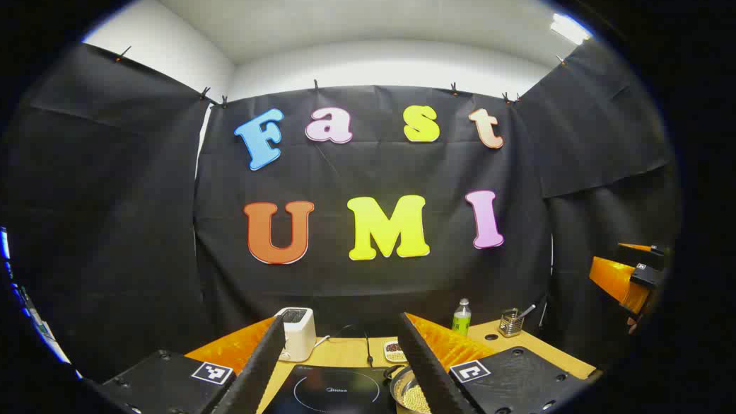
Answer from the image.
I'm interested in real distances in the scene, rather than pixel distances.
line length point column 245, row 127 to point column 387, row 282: 1.061 meters.
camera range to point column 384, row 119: 1.041 meters.
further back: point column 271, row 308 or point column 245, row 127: Point column 245, row 127.
